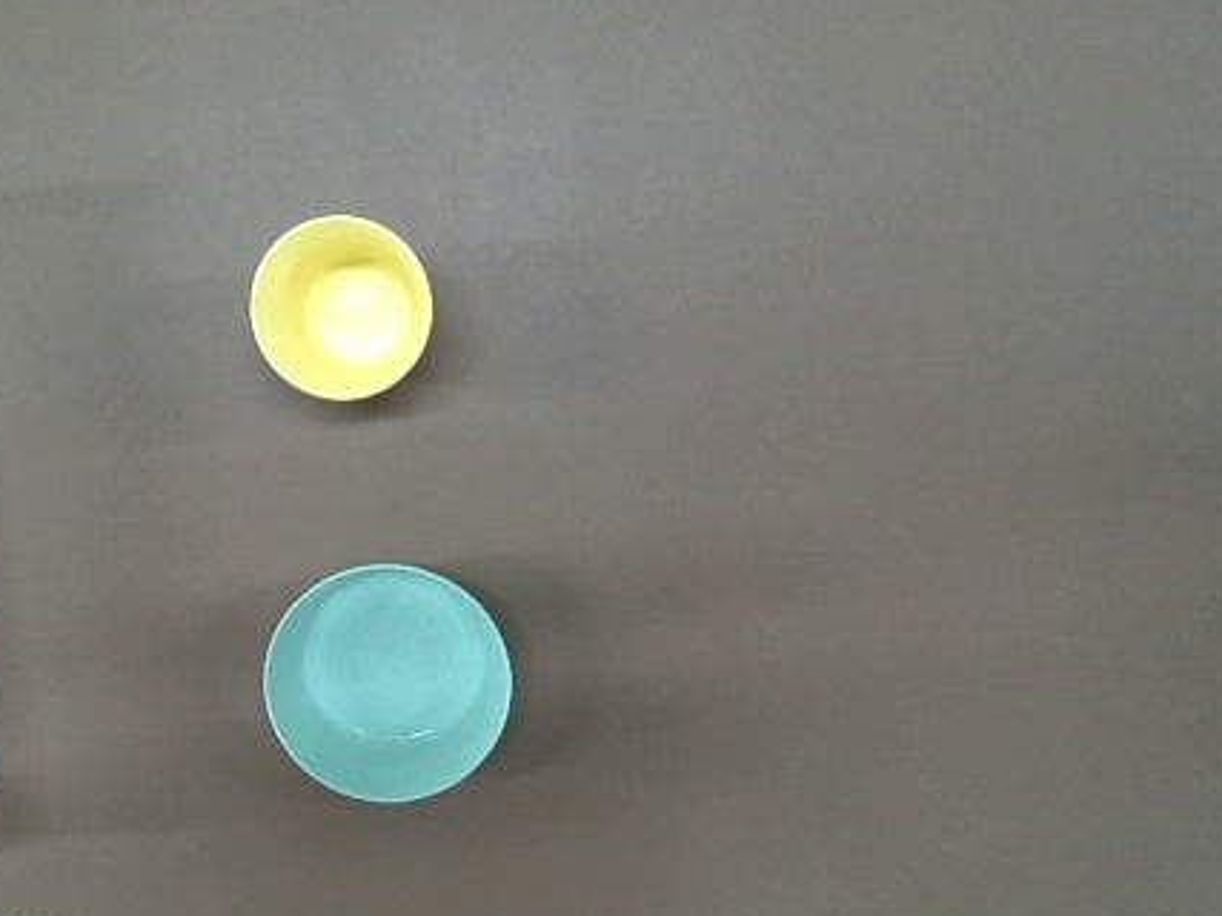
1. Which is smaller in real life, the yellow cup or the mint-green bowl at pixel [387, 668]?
yellow cup
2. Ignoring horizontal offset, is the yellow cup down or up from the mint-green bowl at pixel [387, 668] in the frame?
up
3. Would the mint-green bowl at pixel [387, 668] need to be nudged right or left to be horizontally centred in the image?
right
